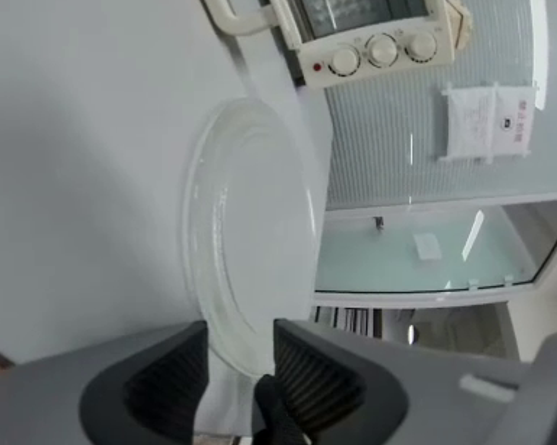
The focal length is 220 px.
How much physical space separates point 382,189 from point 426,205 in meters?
0.257

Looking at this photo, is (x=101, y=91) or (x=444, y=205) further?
(x=444, y=205)

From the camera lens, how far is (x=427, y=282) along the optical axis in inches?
63.07

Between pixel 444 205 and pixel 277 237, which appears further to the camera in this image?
pixel 444 205

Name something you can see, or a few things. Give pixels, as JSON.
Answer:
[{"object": "clear round plate", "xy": [248, 227]}]

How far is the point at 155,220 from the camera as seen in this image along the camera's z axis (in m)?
0.091

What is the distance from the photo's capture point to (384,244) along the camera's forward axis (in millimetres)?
1935

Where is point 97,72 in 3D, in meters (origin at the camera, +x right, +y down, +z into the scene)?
(-0.072, -0.063, 0.059)

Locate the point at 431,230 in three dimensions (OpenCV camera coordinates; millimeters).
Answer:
(1407, 78, 1831)

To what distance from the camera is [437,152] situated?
2.848 feet

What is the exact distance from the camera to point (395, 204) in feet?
3.648

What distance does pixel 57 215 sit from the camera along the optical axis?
0.163 ft

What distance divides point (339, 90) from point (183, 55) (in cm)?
87.4

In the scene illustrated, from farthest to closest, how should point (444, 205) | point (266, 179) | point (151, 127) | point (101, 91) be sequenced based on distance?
1. point (444, 205)
2. point (266, 179)
3. point (151, 127)
4. point (101, 91)

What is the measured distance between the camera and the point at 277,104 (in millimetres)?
256

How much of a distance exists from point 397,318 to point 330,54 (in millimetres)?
4608

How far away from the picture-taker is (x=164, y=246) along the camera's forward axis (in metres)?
0.095
